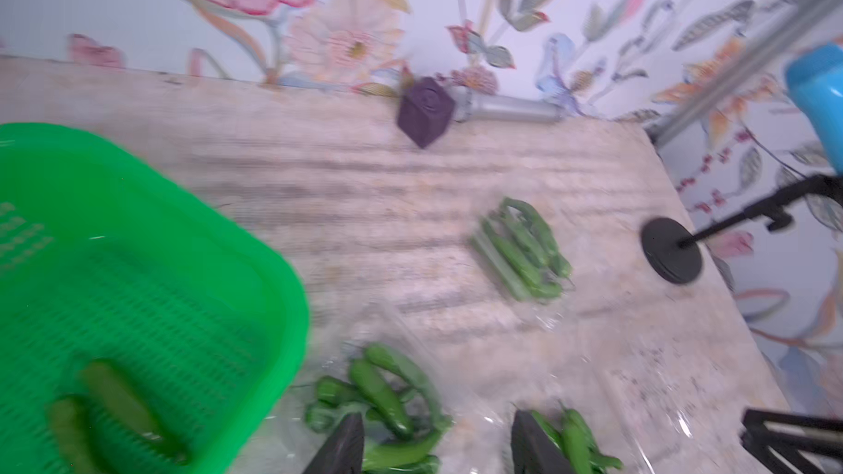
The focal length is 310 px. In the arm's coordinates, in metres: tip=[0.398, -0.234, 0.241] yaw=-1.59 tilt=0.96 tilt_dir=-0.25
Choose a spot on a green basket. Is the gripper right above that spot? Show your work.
Green basket: at (158, 234)
Going straight down, the gripper lands at: (364, 424)
Offset right in the picture ≈ -0.188 m
Offset up in the picture ≈ 0.134 m
Picture right, in the arm's axes = (cos(yaw), sin(yaw)) = (cos(-1.59), sin(-1.59)) = (-0.019, -1.000)
Picture up, in the arm's axes = (-sin(yaw), cos(yaw)) = (1.000, -0.019)
Move = offset right × picture right + offset up × picture up = -0.188 × (-0.019, -1.000) + 0.134 × (1.000, -0.019) = (0.138, 0.185) m
New position = tip + move = (0.398, -0.234) + (0.138, 0.185) = (0.536, -0.049) m
Distance to move = √(0.138² + 0.185²) = 0.231 m
Lined up (within 0.02 m)? 0.231 ≥ 0.02, so no
